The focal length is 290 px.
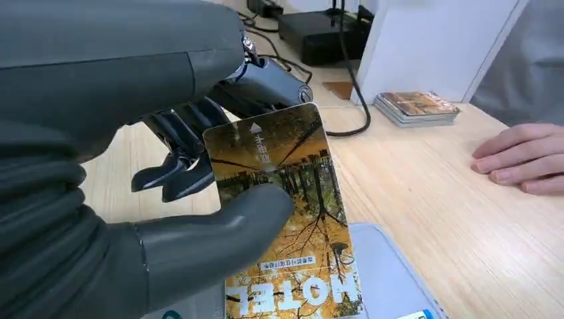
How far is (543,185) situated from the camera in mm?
227

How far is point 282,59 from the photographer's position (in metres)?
0.40

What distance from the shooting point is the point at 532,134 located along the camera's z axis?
0.24 metres

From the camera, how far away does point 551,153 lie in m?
0.23

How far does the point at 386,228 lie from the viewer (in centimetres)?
17.5

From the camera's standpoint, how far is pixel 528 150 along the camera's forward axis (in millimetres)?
235

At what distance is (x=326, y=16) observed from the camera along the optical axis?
17.10 inches

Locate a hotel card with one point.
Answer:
(311,229)
